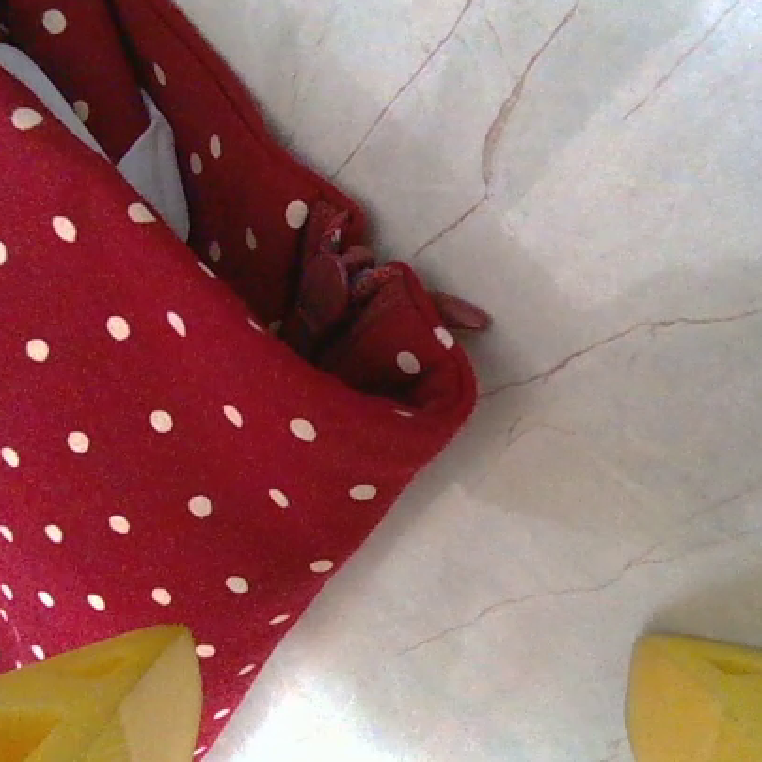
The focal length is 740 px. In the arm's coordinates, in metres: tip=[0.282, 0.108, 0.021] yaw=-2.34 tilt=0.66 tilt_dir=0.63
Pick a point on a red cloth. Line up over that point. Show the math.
Red cloth: at (70, 448)
Going straight down, the gripper lands at: (478, 604)
Offset right in the image ≈ -0.044 m
Offset up in the image ≈ 0.024 m
Image right, in the arm's axes = (cos(yaw), sin(yaw)) = (cos(-2.34), sin(-2.34)) = (-0.696, -0.718)
Image up, in the arm's axes = (-sin(yaw), cos(yaw)) = (0.718, -0.696)
Move = offset right × image right + offset up × image up = -0.044 × (-0.696, -0.718) + 0.024 × (0.718, -0.696) = (0.048, 0.015) m
Goal = tip + move = (0.282, 0.108) + (0.048, 0.015) = (0.330, 0.123) m
Distance to move = √(0.048² + 0.015²) = 0.050 m
Lined up already (within 0.02 m)? 0.050 ≥ 0.02, so no
